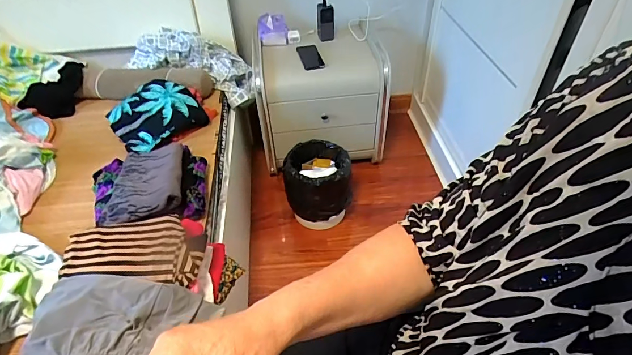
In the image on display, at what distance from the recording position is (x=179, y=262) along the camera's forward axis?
658mm

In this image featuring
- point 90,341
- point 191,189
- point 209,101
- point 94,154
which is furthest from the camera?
point 209,101

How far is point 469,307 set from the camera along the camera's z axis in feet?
0.917

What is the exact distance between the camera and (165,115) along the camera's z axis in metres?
1.124

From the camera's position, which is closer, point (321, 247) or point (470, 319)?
point (470, 319)

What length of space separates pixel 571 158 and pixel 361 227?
118.0cm

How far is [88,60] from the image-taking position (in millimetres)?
1512

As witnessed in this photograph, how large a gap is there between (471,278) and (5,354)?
2.740 ft

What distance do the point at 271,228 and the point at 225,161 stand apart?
42.5 cm

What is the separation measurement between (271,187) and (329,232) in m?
0.337

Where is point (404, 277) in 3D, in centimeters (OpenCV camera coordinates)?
(8.8, 10.0, 37.2)

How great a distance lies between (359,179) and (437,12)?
2.243 ft

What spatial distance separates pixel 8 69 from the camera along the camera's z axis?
1348 millimetres

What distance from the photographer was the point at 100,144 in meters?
1.158

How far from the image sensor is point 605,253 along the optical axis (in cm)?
20.8

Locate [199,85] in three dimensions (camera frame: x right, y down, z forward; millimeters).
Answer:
(-431, -338, 1388)

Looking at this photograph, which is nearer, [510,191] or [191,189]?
[510,191]

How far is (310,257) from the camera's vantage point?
4.320ft

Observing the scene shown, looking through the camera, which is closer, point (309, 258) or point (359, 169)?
point (309, 258)

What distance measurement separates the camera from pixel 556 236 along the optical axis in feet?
0.779

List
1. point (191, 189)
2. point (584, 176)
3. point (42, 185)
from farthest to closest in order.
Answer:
point (42, 185), point (191, 189), point (584, 176)

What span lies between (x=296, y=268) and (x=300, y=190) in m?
0.271

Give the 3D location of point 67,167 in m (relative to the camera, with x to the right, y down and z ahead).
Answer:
(-0.744, -0.030, 1.122)
